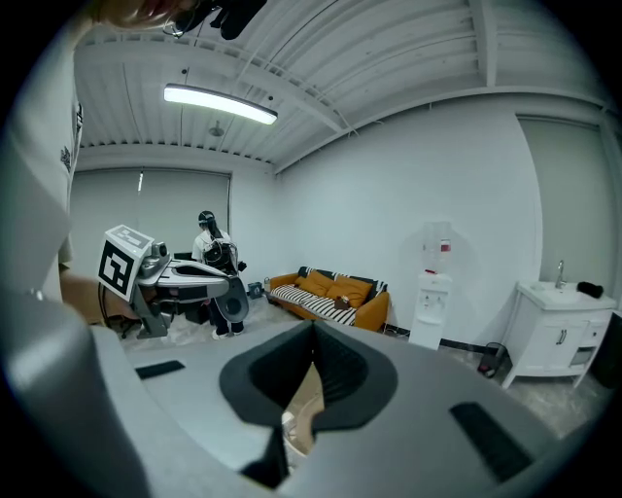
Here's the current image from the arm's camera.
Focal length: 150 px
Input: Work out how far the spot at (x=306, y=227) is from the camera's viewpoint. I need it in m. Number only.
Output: 2.774
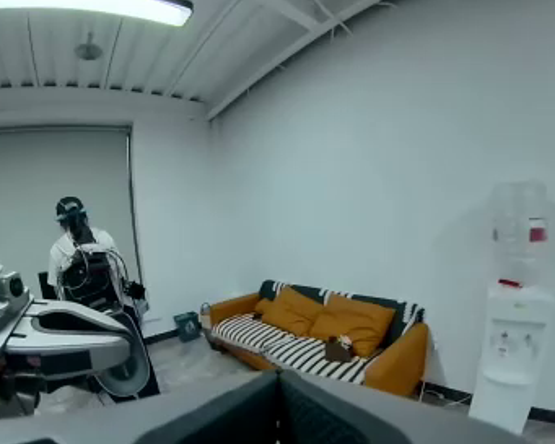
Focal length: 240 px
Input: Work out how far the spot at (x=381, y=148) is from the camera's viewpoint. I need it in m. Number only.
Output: 1.629
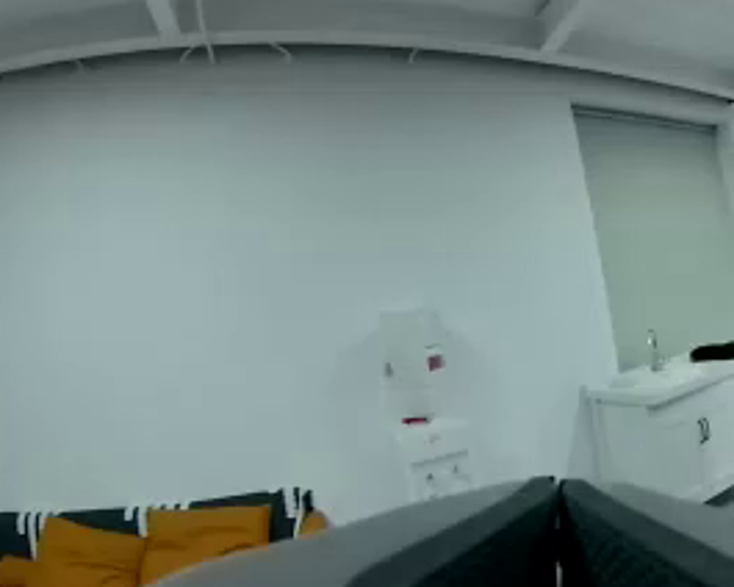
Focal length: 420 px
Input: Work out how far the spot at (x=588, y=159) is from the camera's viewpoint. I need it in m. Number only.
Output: 2.393
